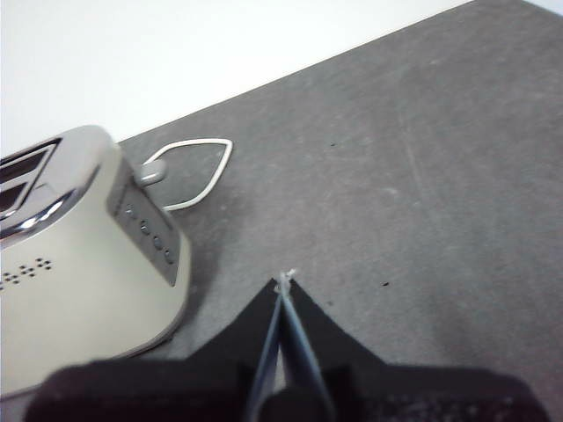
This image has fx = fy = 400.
Prompt: How big is the sideways gap from the hand to the toaster at <94, 283>, and which way? No need to be exact. Tell me briefly.
Response: Something like 15 cm left.

Prompt: What's the distance between the gripper's fingertips and the button at <143, 224>? No need to be exact. Tell me briefly.
Response: About 26 cm.

Prompt: how far forward along the approach axis is the toaster at <94, 283> relative to the finger tips
No need to be exact. Tell me briefly.
Response: That'd be 16 cm.

